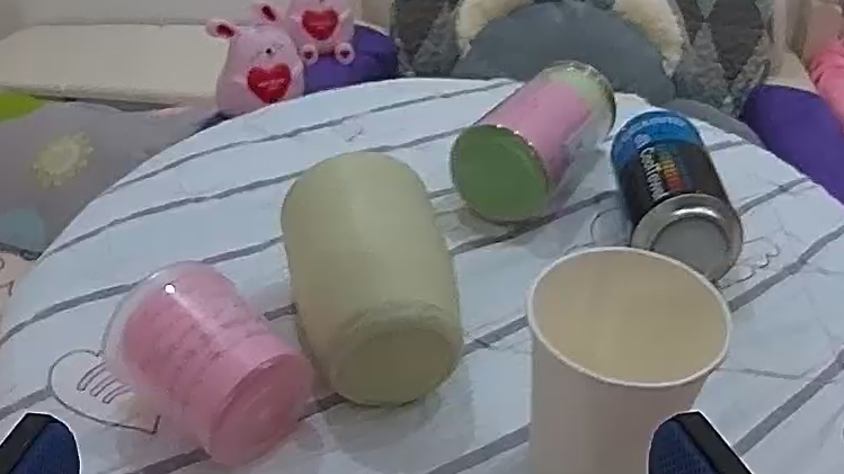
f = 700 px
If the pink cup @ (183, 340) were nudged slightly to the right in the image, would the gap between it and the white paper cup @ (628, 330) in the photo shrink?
yes
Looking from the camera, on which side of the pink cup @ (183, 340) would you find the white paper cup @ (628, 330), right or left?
right
